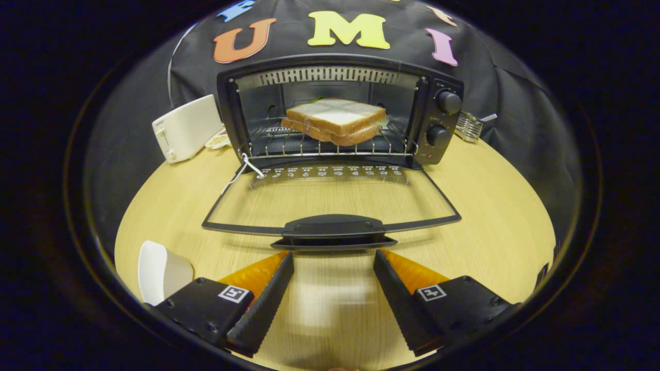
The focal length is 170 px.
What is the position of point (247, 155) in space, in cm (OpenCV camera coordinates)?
(-12.2, -5.9, 21.1)

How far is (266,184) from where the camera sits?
231mm

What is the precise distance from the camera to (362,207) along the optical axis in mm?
193

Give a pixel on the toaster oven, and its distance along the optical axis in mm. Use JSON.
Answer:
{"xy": [449, 119], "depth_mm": 174}

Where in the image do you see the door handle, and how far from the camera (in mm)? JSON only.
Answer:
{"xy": [333, 227], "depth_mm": 129}

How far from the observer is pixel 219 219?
0.577 ft

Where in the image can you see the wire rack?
(289, 147)

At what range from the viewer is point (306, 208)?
7.58 inches

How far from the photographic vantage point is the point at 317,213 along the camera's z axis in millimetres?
187

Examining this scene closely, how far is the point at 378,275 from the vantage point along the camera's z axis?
123mm

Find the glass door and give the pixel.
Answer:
(330,199)

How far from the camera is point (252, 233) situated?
121 mm

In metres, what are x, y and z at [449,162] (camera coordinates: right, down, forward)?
(0.239, -0.071, 0.288)

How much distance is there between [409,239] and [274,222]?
0.15 meters

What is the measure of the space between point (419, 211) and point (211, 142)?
470mm

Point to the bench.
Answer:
(490, 206)

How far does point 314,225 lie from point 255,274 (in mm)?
64

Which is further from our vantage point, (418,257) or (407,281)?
(418,257)

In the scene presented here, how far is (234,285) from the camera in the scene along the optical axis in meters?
0.07

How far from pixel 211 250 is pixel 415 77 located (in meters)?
0.33

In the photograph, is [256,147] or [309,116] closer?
[309,116]

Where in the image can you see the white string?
(260, 173)

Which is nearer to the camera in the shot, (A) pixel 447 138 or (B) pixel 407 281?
(B) pixel 407 281
